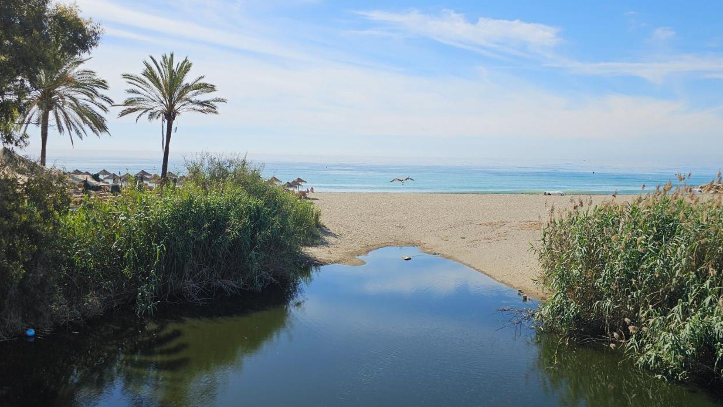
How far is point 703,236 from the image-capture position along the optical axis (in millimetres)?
8786

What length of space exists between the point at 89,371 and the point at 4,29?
604 centimetres

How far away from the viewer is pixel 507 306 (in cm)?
1383

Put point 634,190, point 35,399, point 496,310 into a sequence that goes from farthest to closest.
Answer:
point 634,190 > point 496,310 > point 35,399

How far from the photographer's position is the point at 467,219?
93.4 feet

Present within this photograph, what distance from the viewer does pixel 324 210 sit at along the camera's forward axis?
30.8 m

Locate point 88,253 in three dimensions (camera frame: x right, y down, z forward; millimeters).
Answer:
(-6013, 1096, 11733)

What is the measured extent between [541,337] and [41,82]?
11966 millimetres

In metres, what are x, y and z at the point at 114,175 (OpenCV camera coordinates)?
(-15.10, -1.71, 32.46)

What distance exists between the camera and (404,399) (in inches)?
345

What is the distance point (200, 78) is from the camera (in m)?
26.0

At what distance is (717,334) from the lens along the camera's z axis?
7.65 m

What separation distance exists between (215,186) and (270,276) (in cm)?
407

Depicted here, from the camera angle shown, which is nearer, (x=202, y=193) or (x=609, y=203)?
(x=609, y=203)

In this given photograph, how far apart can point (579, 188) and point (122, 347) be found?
68.9m

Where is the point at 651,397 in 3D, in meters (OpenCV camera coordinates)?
(5.02, 3.36, 8.94)

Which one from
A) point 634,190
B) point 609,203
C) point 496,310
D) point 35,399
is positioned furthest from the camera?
point 634,190

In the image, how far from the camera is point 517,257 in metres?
18.7

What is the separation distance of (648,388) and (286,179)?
221 feet

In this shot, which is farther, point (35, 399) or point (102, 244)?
point (102, 244)

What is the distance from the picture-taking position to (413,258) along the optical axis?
2005 cm

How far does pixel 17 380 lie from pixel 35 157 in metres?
4.73

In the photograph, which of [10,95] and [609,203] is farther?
[609,203]
